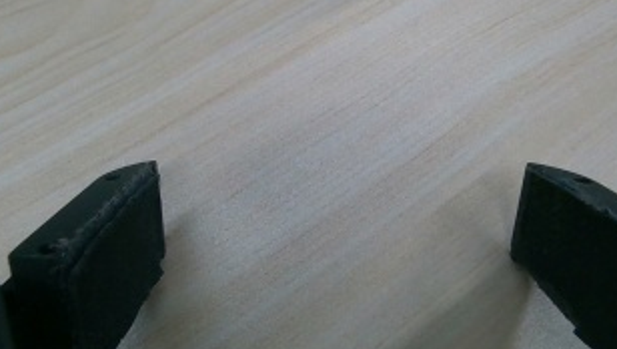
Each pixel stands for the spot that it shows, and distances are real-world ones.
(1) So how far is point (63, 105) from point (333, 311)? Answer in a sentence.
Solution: A string stretched from point (63, 105) to point (333, 311) would measure 12.0 cm.
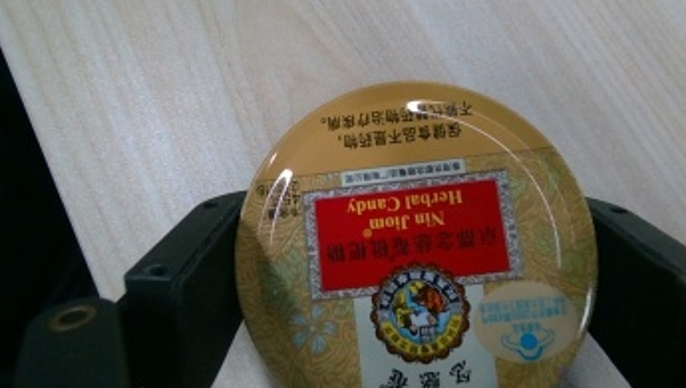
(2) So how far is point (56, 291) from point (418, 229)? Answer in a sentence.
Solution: A string stretched from point (56, 291) to point (418, 229) would measure 19.7 cm.
